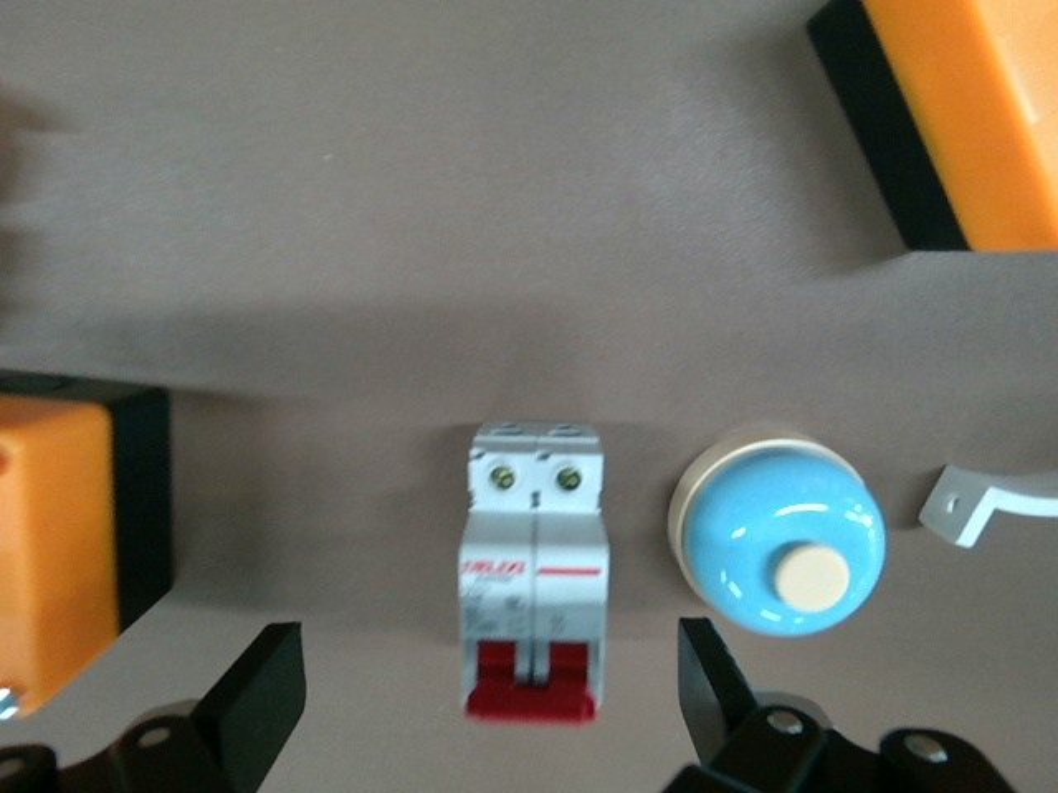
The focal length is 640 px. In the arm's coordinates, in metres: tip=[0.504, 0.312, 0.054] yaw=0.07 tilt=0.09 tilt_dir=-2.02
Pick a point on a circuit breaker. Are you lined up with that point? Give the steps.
Circuit breaker: at (533, 570)
Where the gripper would land: (490, 631)
Offset right in the picture ≈ 0.011 m
Offset up in the picture ≈ 0.019 m
Picture right, in the arm's axes = (cos(yaw), sin(yaw)) = (cos(0.07), sin(0.07)) = (0.998, 0.070)
Picture up, in the arm's axes = (-sin(yaw), cos(yaw)) = (-0.070, 0.998)
Move = offset right × picture right + offset up × picture up = 0.011 × (0.998, 0.070) + 0.019 × (-0.070, 0.998) = (0.010, 0.020) m
New position = tip + move = (0.504, 0.312) + (0.010, 0.020) = (0.514, 0.332) m
Distance to move = √(0.010² + 0.020²) = 0.022 m
Lined up (within 0.02 m)? 0.022 ≥ 0.02, so no
